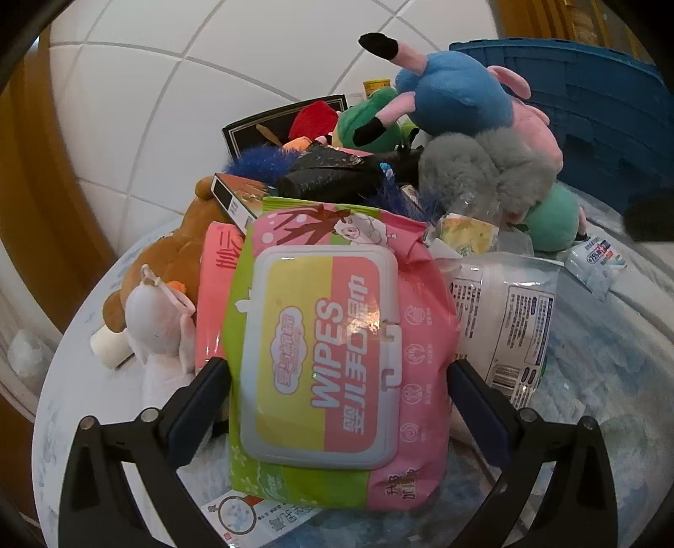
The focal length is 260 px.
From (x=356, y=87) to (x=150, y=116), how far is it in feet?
1.855

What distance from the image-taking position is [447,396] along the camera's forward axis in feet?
0.316

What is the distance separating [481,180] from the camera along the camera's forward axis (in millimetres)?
160

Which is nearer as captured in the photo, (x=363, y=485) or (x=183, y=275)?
(x=363, y=485)

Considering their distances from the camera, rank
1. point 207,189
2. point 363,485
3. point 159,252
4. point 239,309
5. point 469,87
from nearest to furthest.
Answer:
point 363,485 → point 239,309 → point 469,87 → point 159,252 → point 207,189

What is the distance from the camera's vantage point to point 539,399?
0.123 m

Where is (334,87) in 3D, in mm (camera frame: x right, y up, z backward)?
(-5, 528, -540)

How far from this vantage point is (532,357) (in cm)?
9.9

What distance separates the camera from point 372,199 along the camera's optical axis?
183mm

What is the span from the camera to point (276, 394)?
9.0cm

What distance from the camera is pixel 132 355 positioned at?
240 mm

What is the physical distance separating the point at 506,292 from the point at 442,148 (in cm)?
12.5

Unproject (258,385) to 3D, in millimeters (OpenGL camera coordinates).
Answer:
(-30, -39, -92)

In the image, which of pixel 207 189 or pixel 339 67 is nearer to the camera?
pixel 207 189

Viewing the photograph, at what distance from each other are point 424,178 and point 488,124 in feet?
0.268

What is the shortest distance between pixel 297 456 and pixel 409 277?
85 millimetres

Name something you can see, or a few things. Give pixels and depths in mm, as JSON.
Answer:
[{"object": "adjacent white packet", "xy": [510, 321], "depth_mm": 104}]

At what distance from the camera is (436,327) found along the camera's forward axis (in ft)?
0.325
